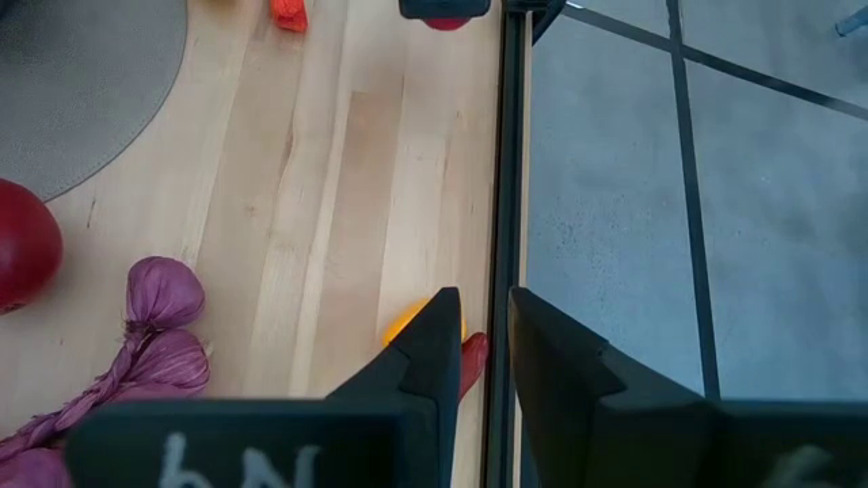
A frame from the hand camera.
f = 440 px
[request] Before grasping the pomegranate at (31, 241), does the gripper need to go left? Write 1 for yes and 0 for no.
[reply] 1
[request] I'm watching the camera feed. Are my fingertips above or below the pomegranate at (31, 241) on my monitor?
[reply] In the camera image, the fingertips are below the pomegranate at (31, 241).
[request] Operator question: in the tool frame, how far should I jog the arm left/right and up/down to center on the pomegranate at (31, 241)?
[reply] You'd move 24.4 cm to the left and 3.1 cm down.
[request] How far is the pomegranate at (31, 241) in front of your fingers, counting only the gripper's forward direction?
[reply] 13.6 cm from the fingertips.
